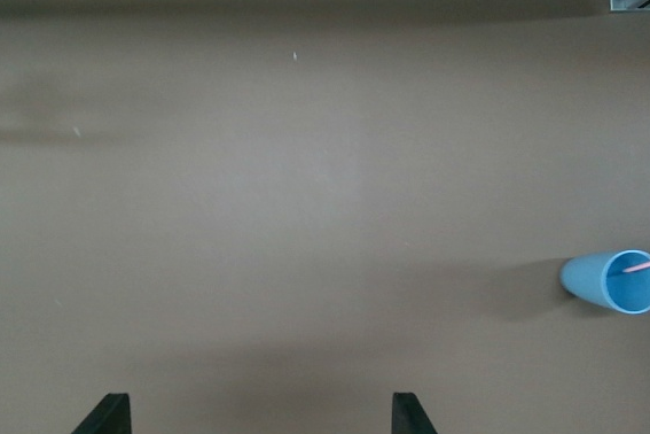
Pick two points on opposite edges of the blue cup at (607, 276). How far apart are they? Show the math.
Real span: about 7.1 cm
Edges: (607, 252), (607, 307)
Apparent span = 307 - 252 = 55 px
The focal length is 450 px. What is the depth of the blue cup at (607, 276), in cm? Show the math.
Distance = focal length * real span / apparent span = 450 * 7.1 / 55 = 58.1 cm
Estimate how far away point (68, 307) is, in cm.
63.3
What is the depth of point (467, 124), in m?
0.632
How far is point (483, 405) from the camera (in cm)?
64.0
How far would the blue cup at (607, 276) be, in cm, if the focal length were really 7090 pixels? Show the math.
Distance = focal length * real span / apparent span = 7090 * 7.1 / 55 = 915.3 cm
